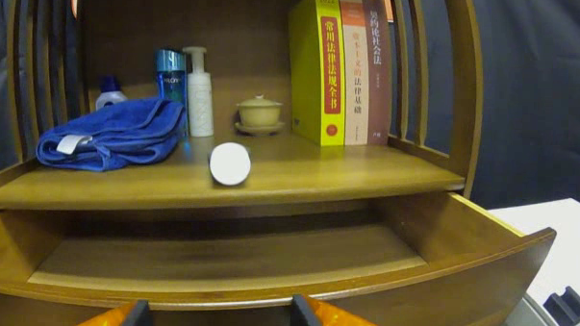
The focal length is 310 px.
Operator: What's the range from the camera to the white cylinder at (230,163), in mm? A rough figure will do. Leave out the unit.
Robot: 296
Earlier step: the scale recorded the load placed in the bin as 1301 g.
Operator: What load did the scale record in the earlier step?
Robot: The scale recorded a load of 1301 g.
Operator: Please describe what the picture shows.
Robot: The picture shows a wooden shelf holding a blue cloth, several bottles, a small lidded cup, a white rounded object and some upright books, with an open, empty drawer below and parts of a gripper at the bottom edge.
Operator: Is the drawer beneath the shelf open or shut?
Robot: The drawer is open.
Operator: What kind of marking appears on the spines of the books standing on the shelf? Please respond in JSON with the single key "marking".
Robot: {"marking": "Chinese characters"}
